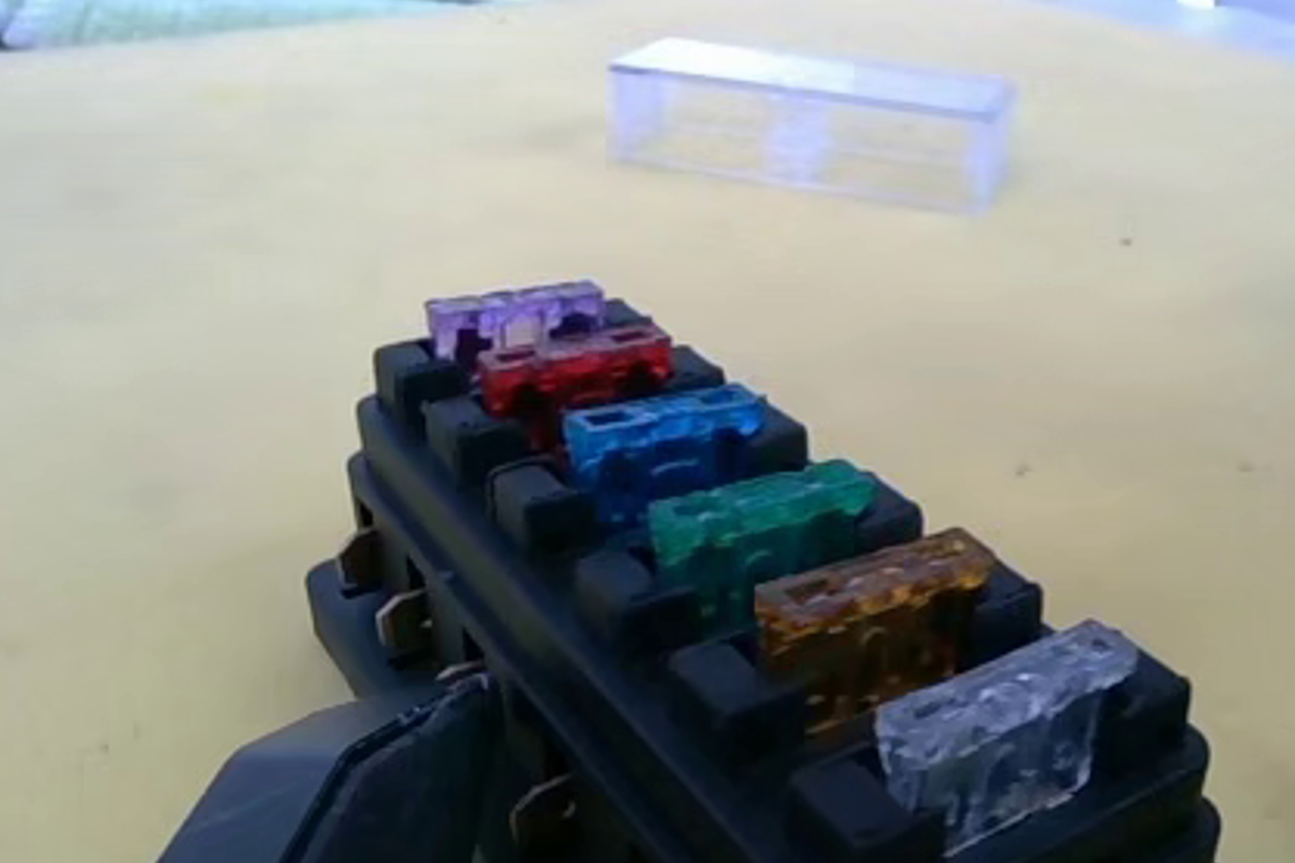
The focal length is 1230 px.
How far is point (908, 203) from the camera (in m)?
0.289
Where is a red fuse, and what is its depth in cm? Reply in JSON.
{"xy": [545, 380], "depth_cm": 13.1}
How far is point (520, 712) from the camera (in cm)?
11.2
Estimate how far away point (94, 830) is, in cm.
12.3
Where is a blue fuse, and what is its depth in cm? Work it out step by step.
Position in the image: (641, 451)
Endpoints: (573, 472), (744, 444)
Apparent size = sqrt((744 - 573)^2 + (472 - 444)^2) = 173 px
Actual size: about 1.7 cm
Depth = focal length * actual size / apparent size = 1230 * 1.7 / 173 = 12.1 cm
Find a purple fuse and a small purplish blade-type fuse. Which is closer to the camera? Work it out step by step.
Purple fuse: at (510, 318), depth: about 14.3 cm
Small purplish blade-type fuse: at (986, 746), depth: about 8.6 cm
Compare the depths: 8.6 < 14.3
Answer: small purplish blade-type fuse
